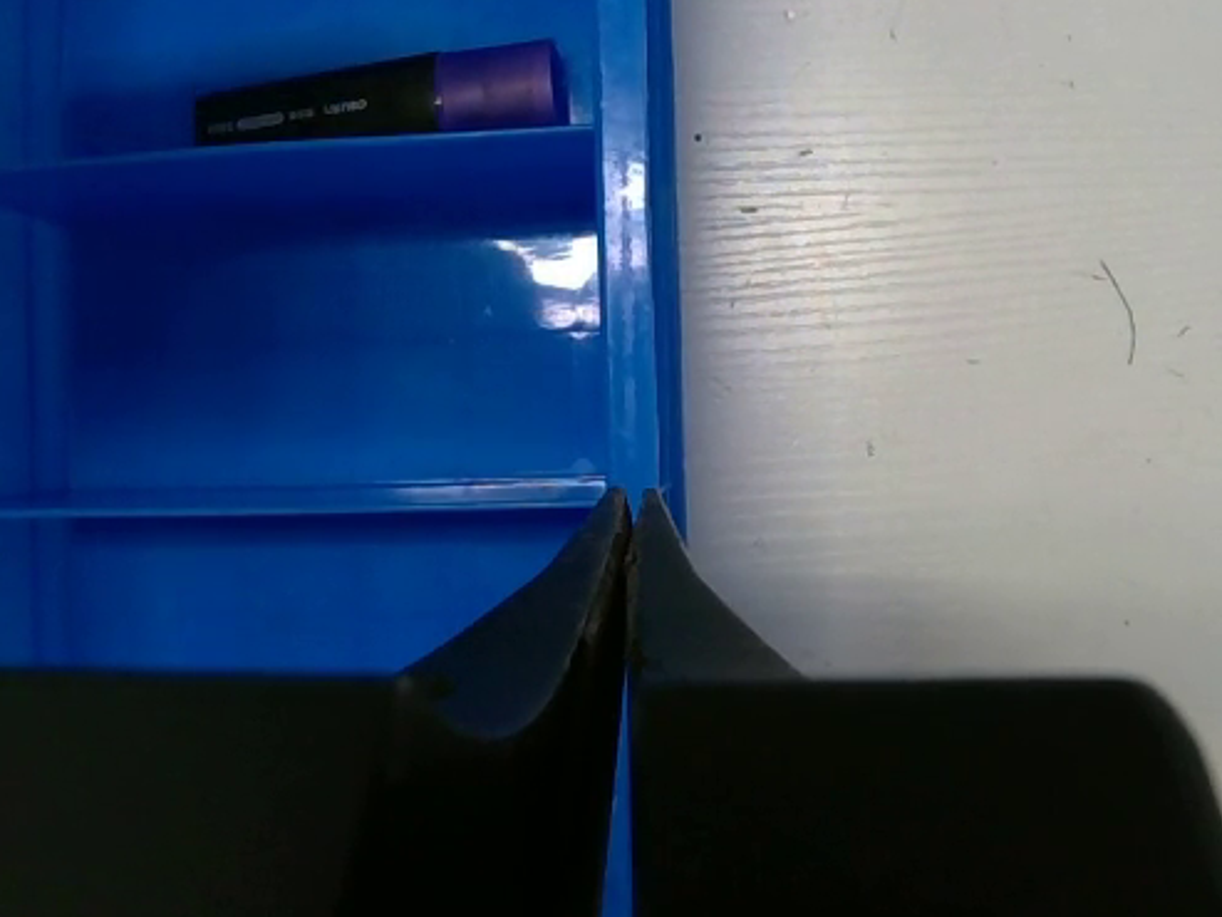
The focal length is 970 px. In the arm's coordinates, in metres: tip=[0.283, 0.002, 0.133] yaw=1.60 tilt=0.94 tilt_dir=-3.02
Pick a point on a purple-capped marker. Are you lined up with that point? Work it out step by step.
Purple-capped marker: at (378, 97)
Spot straight below the gripper: (704, 485)
Error right in the picture ≈ -0.086 m
Error up in the picture ≈ 0.104 m
Picture right, in the arm's axes = (cos(yaw), sin(yaw)) = (cos(1.60), sin(1.60)) = (-0.029, 1.000)
Picture up, in the arm's axes = (-sin(yaw), cos(yaw)) = (-1.000, -0.029)
Move = error right × picture right + error up × picture up = -0.086 × (-0.029, 1.000) + 0.104 × (-1.000, -0.029) = (-0.102, -0.089) m
Target = tip + move = (0.283, 0.002) + (-0.102, -0.089) = (0.181, -0.087) m
Distance to move = √((-0.102)² + (-0.089)²) = 0.135 m
Lined up (within 0.02 m)? 0.135 ≥ 0.02, so no
